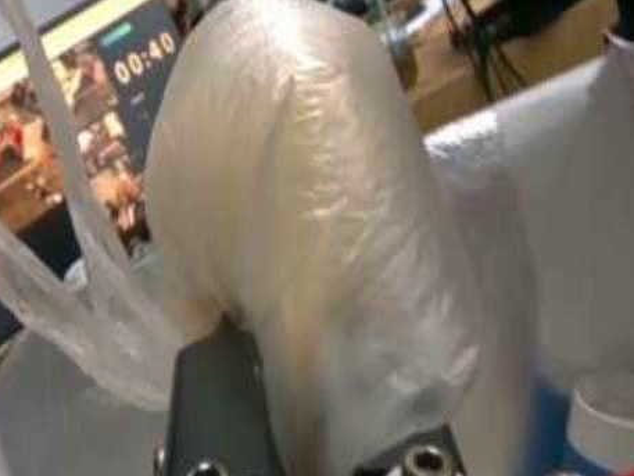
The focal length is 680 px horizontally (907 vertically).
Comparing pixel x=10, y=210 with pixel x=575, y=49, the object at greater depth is pixel x=575, y=49.
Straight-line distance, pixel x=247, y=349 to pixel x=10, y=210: 1.23m.
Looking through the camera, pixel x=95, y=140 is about 1.32m away.
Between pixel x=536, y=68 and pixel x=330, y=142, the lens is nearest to pixel x=330, y=142.
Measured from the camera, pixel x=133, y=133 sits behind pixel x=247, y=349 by 1.24m.
